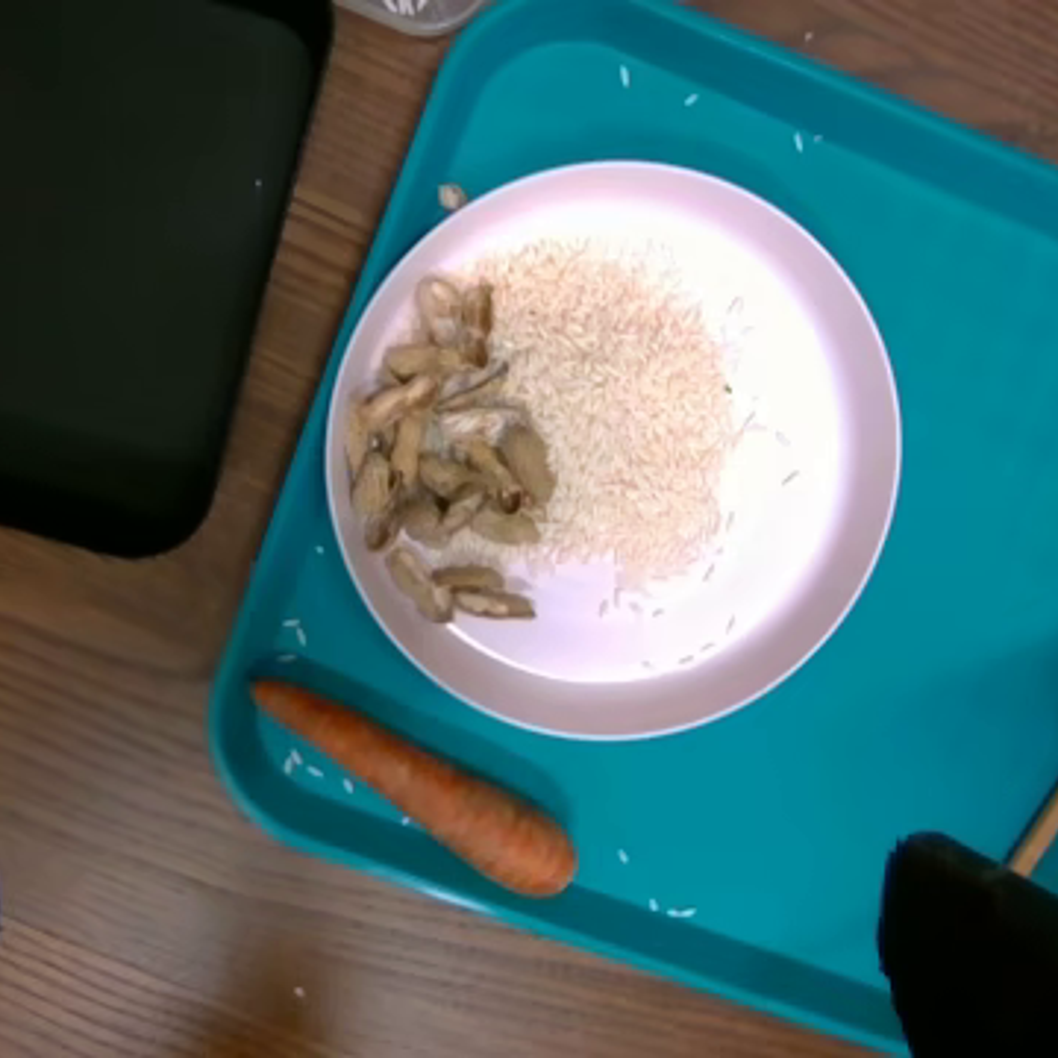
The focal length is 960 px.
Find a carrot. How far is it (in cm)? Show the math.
Location: (486, 824)
Opposite edges: (257, 701), (571, 875)
Size in the image = √((571 - 257)² + (875 - 701)²) = 359 px
Real size ≈ 12.2 cm
Depth = focal length × real size / size in the image = 960 × 12.2 / 359 = 32.6 cm
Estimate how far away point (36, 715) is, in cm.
33.5
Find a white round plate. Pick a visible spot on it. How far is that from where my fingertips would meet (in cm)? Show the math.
Where the fingertips would meet: pixel (431, 869), depth ≈ 9.5 cm
White round plate: pixel (630, 662), depth ≈ 33.5 cm
Ahead = object depth - fingertip depth = 33.5 - 9.5 = 24.0 cm
Right of the fingertips ≈ 6.7 cm
Down from the fingertips ≈ 1.2 cm
Distance = √(ahead² + right² + down²) = √(24.0² + 6.7² + 1.2²) = 24.9 cm
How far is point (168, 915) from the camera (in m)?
0.346
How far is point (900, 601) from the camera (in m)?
0.338
